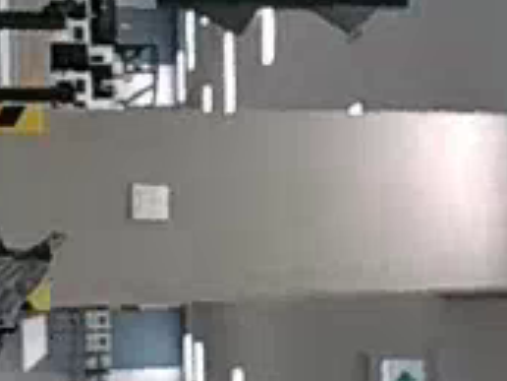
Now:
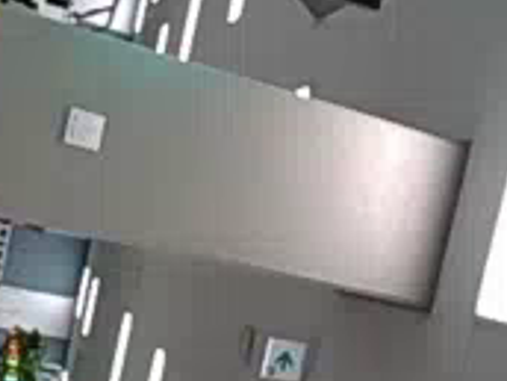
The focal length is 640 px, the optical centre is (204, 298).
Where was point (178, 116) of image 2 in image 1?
[237, 166]
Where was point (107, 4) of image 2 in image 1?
[148, 83]
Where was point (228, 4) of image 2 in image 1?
[260, 48]
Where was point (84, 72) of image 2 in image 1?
[138, 149]
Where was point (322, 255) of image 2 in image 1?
[416, 264]
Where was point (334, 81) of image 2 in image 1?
[382, 89]
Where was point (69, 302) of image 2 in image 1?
[178, 372]
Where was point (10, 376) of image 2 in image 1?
out of view
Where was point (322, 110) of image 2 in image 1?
[379, 121]
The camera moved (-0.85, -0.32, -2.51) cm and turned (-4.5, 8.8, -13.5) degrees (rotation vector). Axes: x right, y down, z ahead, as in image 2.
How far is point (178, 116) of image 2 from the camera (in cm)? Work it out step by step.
Same point in image 1: (237, 166)
Lens distortion: small
Corrected for the turn = (237, 166) rotated by (4.5, -8.8, 13.5) degrees = (176, 113)
Shift in y = 113 - 116 = -3 px, too small to triangulate
Estimated depth ~ 229.6 cm
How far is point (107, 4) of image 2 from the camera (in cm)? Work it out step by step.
Same point in image 1: (148, 83)
Lens distortion: small
Corrected for the turn = (148, 83) rotated by (4.5, -8.8, 13.5) degrees = (106, 1)
Shift in y = 1 - 4 = -3 px, too small to triangulate
Estimated depth ~ 834.0 cm
